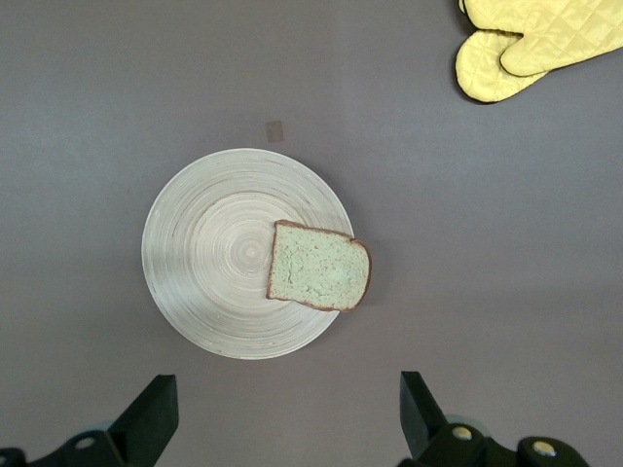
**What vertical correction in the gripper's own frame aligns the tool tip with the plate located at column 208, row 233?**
Up 3.5 centimetres.

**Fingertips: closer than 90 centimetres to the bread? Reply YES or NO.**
YES.

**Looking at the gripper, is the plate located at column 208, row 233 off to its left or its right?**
Left.

